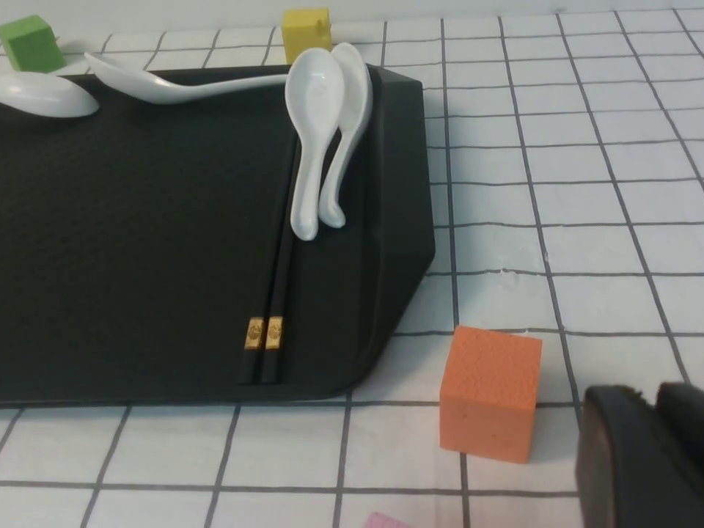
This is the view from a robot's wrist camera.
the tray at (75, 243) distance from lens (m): 0.386
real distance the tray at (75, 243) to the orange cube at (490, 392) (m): 0.259
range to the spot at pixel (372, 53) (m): 0.541
